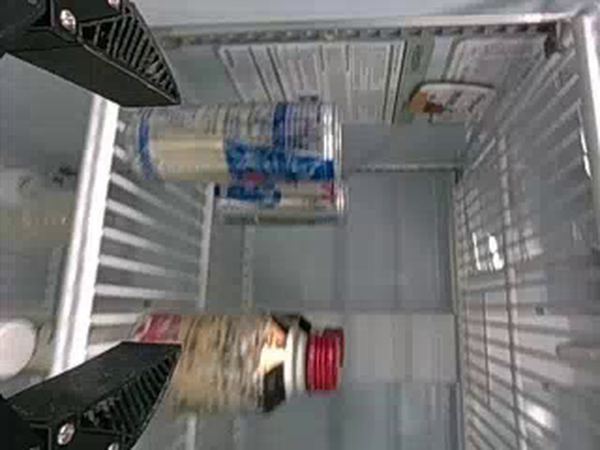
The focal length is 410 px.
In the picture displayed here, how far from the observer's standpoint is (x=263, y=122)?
24.9 centimetres

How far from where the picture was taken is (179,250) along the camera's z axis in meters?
0.353

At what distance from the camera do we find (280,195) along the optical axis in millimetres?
401

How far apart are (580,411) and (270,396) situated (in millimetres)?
189

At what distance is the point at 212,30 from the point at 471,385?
1.470 feet

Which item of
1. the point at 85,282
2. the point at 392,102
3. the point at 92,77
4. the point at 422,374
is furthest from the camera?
the point at 422,374

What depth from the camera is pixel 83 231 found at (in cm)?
22.9

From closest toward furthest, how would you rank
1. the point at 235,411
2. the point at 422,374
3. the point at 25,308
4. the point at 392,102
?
the point at 235,411, the point at 392,102, the point at 422,374, the point at 25,308

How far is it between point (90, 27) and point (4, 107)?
0.377m

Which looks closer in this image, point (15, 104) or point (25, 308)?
point (15, 104)

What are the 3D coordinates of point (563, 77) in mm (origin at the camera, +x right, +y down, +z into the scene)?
(171, -96, 250)

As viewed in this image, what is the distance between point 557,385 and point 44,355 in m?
0.386

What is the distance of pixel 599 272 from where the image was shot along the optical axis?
0.709 feet

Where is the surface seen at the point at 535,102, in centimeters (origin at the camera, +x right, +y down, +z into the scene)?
(17.8, -9.3, 29.4)

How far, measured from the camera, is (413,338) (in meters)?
0.509

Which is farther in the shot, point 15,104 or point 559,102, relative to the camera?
point 15,104

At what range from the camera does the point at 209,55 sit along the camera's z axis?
1.027ft

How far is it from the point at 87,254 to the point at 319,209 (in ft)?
0.715

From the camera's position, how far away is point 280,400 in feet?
0.830

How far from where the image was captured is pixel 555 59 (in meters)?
0.258

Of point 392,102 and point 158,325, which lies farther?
point 392,102

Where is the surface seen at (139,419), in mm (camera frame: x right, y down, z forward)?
(-54, 66, 142)
